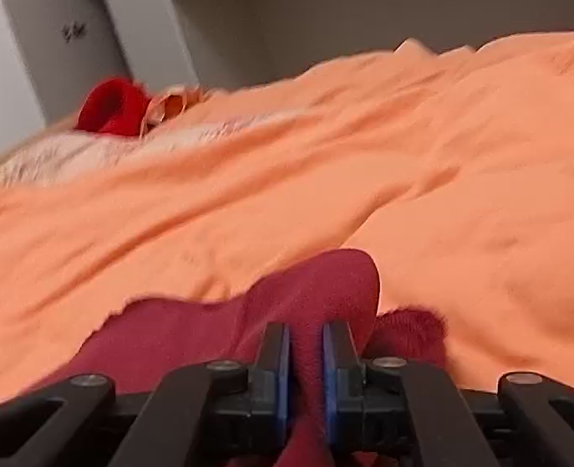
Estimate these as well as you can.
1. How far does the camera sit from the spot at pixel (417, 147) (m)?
Approx. 0.515 meters.
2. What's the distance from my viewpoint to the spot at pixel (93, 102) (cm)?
Approx. 145.6 centimeters.
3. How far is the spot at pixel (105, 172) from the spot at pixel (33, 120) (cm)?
Approx. 168.7 centimeters.
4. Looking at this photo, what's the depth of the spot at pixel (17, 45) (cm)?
Approx. 210.7 centimeters.
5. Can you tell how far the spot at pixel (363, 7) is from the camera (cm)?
Approx. 227.4 centimeters.
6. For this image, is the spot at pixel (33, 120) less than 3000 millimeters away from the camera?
Yes.
